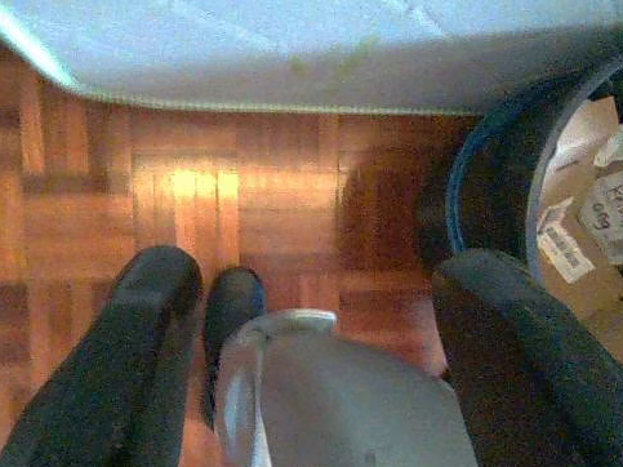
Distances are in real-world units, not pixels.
Distance between pixel column 452, row 308 and pixel column 561, row 416 please ~0.034 m
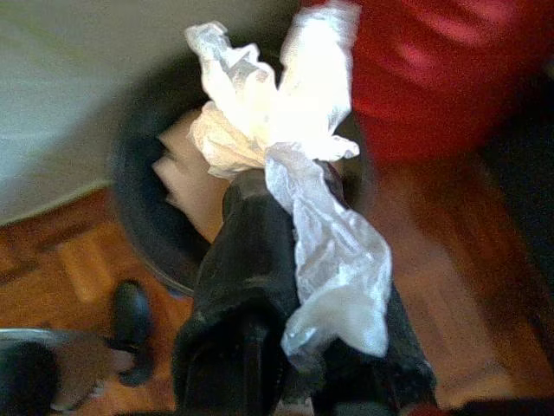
Distance between pixel column 33, row 290 and pixel column 443, row 25 please ~0.775 m
